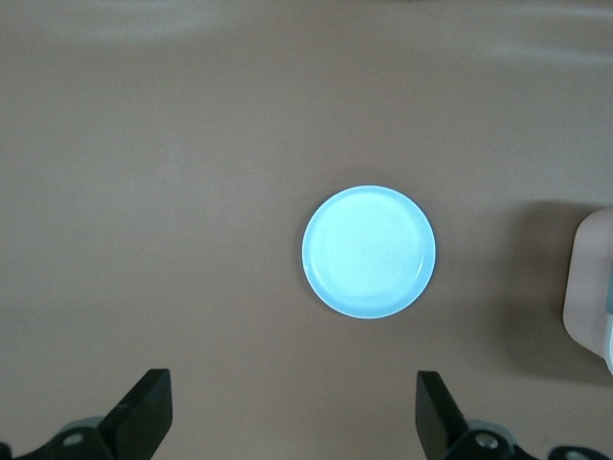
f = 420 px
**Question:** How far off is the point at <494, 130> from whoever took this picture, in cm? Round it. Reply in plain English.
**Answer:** The camera is separated from the point at <494, 130> by 58 cm.

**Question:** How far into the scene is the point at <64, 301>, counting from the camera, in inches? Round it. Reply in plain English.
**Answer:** The estimated depth of the point at <64, 301> from the camera is 24 in.

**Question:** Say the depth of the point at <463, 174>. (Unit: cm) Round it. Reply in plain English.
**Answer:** The distance between the lens and the point at <463, 174> is 59 cm.

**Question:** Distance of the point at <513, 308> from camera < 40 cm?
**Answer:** no

